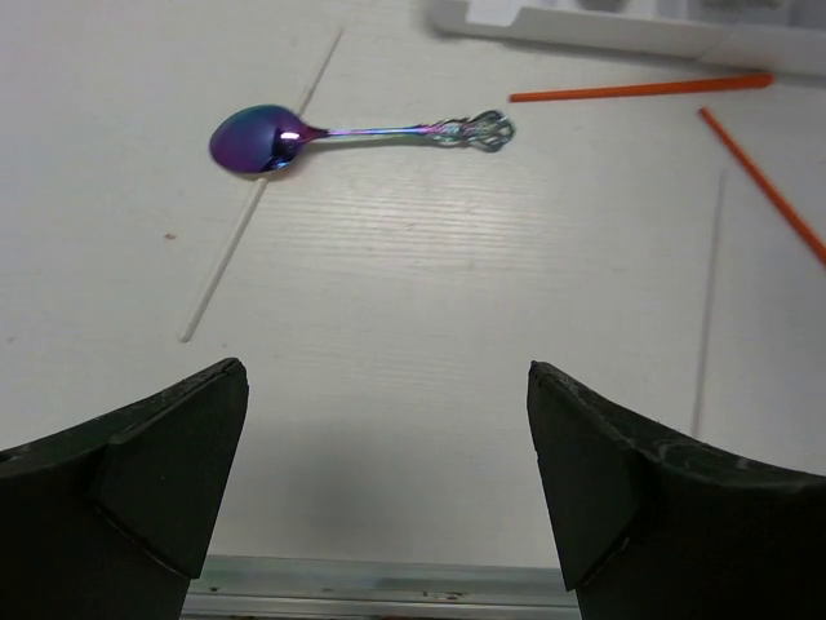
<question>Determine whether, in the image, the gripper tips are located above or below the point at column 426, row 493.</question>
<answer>above</answer>
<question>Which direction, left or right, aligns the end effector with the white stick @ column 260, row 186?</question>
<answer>left</answer>
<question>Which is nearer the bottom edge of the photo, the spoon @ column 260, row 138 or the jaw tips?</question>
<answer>the jaw tips</answer>
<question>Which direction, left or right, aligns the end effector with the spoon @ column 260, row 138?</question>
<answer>left</answer>
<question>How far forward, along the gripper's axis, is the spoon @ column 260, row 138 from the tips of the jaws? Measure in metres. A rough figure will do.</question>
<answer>~0.21 m</answer>
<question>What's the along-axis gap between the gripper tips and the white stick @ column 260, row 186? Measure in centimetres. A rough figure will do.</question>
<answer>~19 cm</answer>
